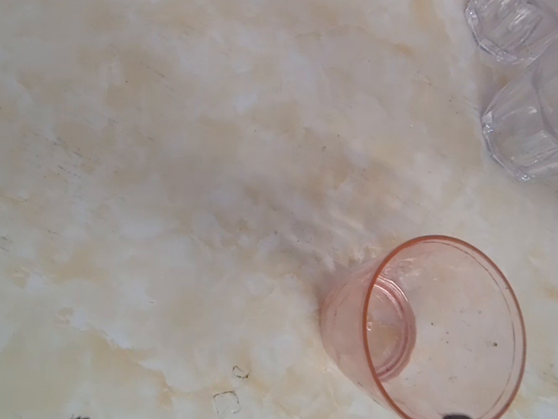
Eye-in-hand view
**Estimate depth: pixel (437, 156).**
Roughly 0.287 metres

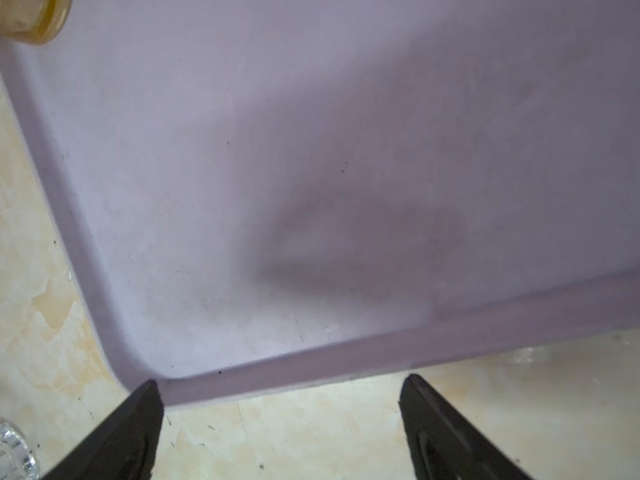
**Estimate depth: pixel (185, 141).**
Roughly 0.124 metres

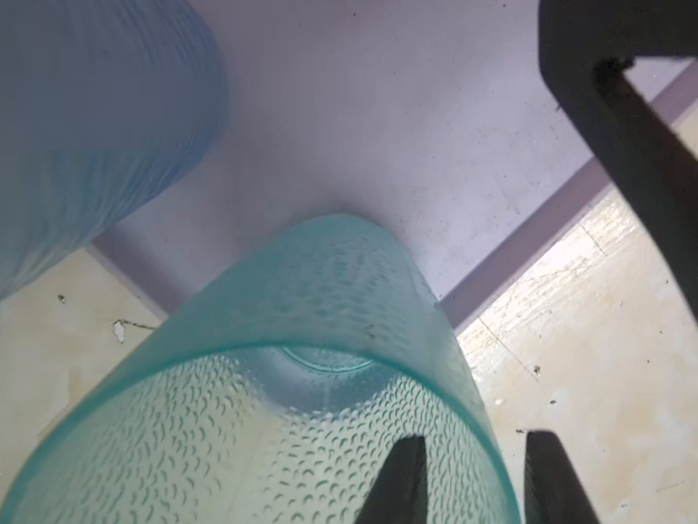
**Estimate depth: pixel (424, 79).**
Roughly 0.174 metres

